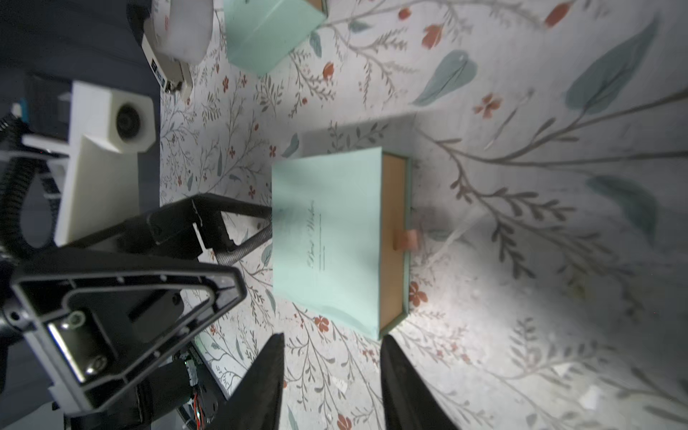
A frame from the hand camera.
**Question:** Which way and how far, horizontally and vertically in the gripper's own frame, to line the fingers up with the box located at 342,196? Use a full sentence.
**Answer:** Aligning the claw with the box located at 342,196 in the gripper frame takes 0.004 m to the right and 0.035 m up.

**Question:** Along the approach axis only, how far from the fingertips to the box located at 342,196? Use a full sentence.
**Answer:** Along where the gripper points, the separation between its tips and the box located at 342,196 is 0.060 m.

